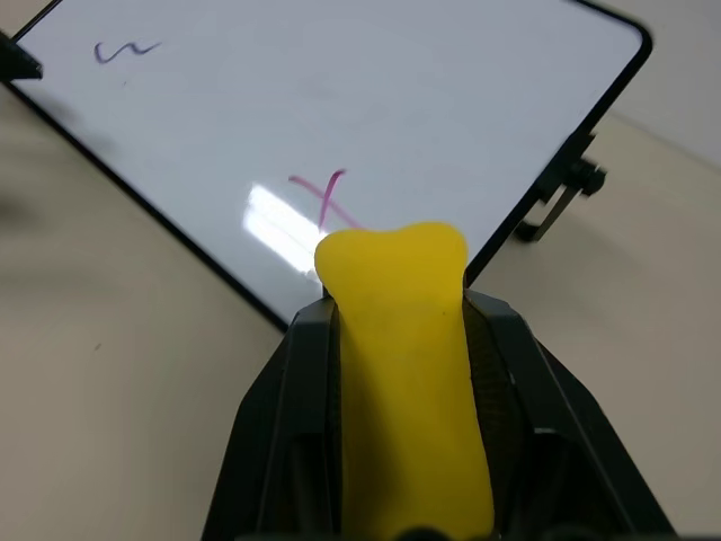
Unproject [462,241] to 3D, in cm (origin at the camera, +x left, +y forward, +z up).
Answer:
(-2.5, 10.2, 0.6)

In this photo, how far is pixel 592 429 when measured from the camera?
6.2 cm

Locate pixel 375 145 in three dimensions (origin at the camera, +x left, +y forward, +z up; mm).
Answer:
(-8, 175, 49)

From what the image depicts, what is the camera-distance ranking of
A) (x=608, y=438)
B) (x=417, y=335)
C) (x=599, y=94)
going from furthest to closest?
(x=599, y=94)
(x=417, y=335)
(x=608, y=438)

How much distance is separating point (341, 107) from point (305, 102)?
0.68 inches

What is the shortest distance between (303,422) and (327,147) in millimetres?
137

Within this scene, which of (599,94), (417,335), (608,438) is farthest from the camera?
(599,94)

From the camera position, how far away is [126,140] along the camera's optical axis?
0.202 meters

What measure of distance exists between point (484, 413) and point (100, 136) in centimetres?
21.1

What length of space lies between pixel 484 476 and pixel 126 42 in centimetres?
25.5

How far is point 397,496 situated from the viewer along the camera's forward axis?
7.9cm

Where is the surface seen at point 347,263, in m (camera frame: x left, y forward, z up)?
(0.002, 0.102, 0.002)

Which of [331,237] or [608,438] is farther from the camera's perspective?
[331,237]

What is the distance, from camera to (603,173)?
0.525 feet

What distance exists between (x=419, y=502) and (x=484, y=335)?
3.1cm

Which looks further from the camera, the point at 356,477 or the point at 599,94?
the point at 599,94

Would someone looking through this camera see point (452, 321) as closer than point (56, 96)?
Yes

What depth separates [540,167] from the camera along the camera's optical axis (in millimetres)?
161

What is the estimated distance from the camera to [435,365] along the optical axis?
0.285 feet

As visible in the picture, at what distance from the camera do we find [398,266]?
3.94 inches

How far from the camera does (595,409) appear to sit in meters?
0.064

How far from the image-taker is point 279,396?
0.216 ft

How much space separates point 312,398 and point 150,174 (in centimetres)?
16.4
